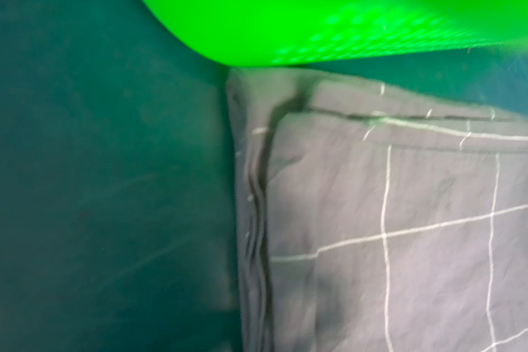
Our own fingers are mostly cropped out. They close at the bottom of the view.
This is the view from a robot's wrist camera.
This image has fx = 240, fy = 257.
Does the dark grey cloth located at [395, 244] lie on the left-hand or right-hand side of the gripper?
right
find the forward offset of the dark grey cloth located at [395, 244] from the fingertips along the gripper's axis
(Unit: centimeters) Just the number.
4.1
